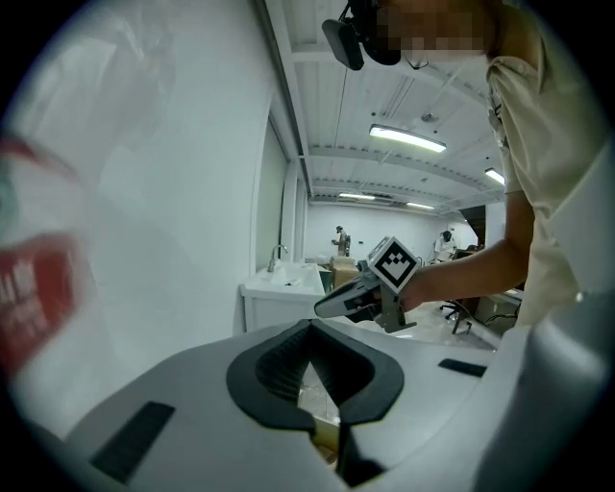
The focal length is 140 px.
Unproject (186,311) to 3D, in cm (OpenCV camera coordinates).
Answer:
(-45.9, 25.6, 43.0)

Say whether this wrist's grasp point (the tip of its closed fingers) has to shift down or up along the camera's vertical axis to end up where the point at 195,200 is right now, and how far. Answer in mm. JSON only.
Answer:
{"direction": "up", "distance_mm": 229}

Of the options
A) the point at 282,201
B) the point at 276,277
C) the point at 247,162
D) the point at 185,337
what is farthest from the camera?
the point at 282,201

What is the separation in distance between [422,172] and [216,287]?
164.91 inches

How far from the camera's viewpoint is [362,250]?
4597mm

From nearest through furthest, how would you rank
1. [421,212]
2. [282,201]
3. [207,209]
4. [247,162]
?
[207,209] < [247,162] < [282,201] < [421,212]

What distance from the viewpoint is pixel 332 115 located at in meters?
1.737

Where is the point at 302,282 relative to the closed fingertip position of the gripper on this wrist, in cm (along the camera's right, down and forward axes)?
(-5.5, 33.2, 136.5)

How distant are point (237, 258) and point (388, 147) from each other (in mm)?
3204

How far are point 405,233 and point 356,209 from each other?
75.02 inches

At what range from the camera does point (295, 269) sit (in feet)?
5.550

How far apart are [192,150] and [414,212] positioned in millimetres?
5833

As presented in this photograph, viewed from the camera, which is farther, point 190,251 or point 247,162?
point 247,162

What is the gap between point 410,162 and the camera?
2.506 metres

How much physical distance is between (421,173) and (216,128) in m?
4.075

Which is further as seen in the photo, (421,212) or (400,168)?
(421,212)

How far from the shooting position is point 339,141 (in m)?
2.408

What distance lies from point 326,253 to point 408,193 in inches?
130.73

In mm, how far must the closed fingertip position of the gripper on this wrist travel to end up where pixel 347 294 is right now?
136

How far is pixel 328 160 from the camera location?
3.085 meters

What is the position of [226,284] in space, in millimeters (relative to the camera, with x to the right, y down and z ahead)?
(-439, 218, 715)

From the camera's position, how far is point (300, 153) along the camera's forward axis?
2697mm

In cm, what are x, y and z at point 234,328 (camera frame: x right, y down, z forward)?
(-44.3, 51.4, 76.6)

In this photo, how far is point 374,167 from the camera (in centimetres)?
305.5

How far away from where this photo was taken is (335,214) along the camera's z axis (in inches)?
181.93

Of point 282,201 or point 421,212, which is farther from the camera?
point 421,212

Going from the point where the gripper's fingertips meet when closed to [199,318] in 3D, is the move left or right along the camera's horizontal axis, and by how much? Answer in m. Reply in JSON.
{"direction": "left", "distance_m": 0.462}
